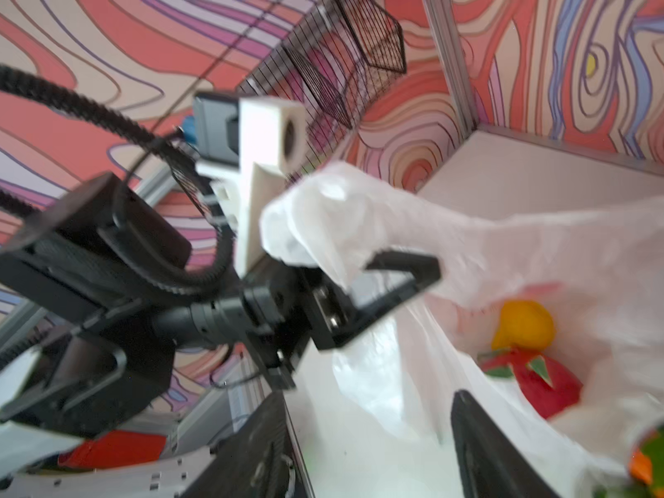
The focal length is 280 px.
> From where this photo was taken, how far away is the dragon fruit at 543,384? A rough figure will do.
The dragon fruit at 543,384 sits about 29 cm away.
> Sideways distance, fingertips to the dragon fruit at 543,384? A rough figure will do.
18 cm right, more or less.
> Which direction, left or right, aligns the end effector with the lemon at 523,325?
Right.
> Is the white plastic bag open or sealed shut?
The bag is open.
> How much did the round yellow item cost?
I can't tell its price from the photo.
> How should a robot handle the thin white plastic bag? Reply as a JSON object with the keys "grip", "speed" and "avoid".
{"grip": "pinch the rim firmly enough that it doesn't slip", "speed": "slow and steady", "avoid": "pulling hard enough to tear the thin plastic"}
